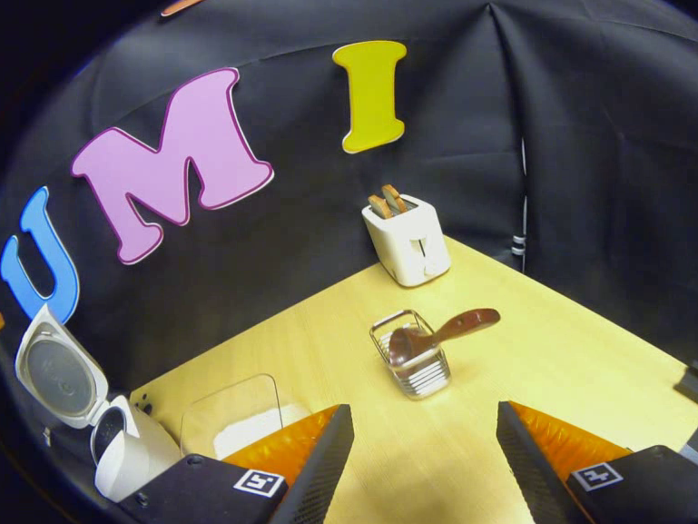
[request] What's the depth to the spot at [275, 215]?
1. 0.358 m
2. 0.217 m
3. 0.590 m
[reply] 3
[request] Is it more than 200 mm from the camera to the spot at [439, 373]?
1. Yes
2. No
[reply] 1
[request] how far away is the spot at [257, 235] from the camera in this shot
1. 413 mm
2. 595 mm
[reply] 2
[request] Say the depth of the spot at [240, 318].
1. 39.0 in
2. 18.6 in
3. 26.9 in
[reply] 3
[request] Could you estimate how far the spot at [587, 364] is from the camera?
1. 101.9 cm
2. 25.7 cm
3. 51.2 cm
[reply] 2
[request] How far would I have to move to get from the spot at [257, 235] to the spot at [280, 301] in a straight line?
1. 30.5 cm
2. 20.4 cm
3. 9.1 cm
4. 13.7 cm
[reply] 2
